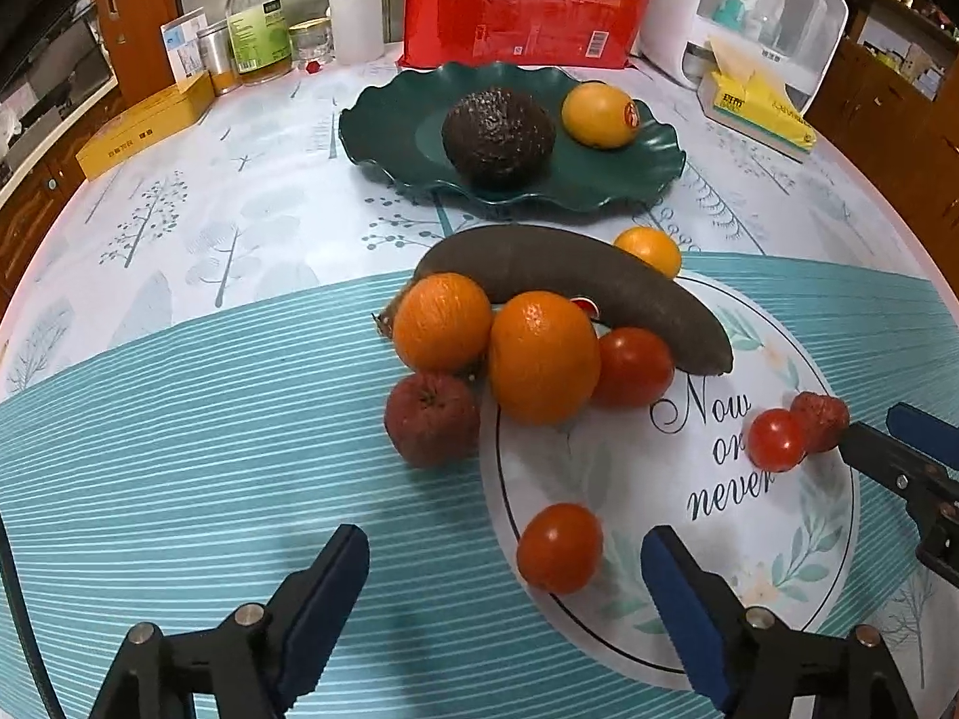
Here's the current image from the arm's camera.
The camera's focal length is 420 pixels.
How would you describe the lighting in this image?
Fairly bright and even indoor lighting
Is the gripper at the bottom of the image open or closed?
The gripper is open, with its two jaws clearly apart.
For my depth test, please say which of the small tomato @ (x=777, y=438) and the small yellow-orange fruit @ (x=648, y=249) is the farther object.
the small yellow-orange fruit
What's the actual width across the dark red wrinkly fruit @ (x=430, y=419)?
about 3.2 cm
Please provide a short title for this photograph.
Assorted Produce on a Table
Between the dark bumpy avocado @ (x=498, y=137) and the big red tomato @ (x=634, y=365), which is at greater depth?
the dark bumpy avocado
